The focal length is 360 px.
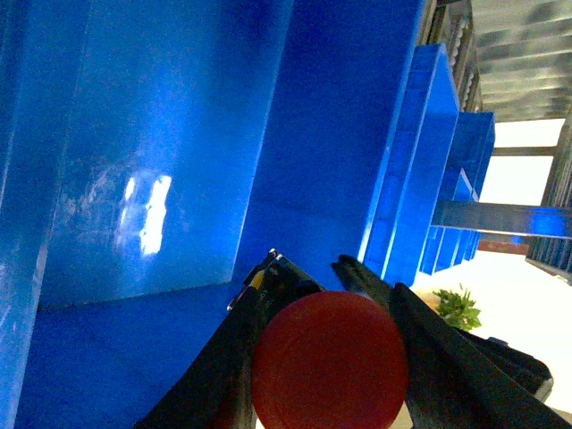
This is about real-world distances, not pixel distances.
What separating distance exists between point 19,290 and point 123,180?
218 mm

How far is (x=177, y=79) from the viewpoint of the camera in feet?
1.110

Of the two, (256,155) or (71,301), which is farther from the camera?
(256,155)

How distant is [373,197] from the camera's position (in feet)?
1.337

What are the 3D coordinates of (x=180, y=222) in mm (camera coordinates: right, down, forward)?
(-111, 4, 378)

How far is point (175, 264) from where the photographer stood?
384 mm

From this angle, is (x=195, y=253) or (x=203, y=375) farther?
(x=195, y=253)

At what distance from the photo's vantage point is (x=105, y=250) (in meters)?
0.311

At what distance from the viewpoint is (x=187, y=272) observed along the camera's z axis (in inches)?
15.74

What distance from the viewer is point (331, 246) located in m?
0.427

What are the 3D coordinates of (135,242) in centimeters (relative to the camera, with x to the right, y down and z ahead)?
(-14.2, 2.3, 33.7)

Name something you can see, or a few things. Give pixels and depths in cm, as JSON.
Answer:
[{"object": "wide red cap", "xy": [331, 362], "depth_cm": 7.8}]

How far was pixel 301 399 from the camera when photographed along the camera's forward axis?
77 millimetres

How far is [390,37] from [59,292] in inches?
16.08

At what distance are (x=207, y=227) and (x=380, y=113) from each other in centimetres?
23.5

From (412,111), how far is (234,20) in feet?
1.020

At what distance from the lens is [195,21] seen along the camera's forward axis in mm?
342

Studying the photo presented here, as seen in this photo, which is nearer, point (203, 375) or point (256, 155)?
point (203, 375)
